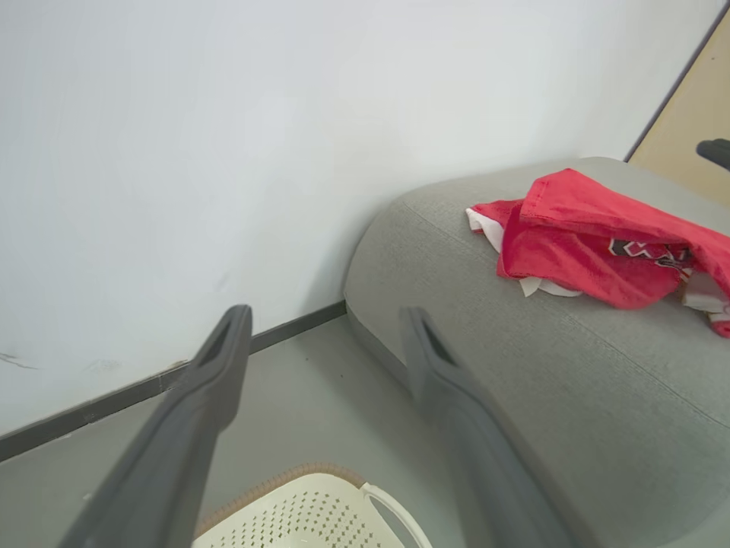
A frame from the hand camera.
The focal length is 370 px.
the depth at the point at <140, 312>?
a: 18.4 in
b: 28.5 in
a
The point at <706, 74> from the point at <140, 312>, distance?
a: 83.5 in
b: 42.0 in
a
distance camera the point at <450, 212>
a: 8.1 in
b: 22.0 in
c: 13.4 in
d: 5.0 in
b
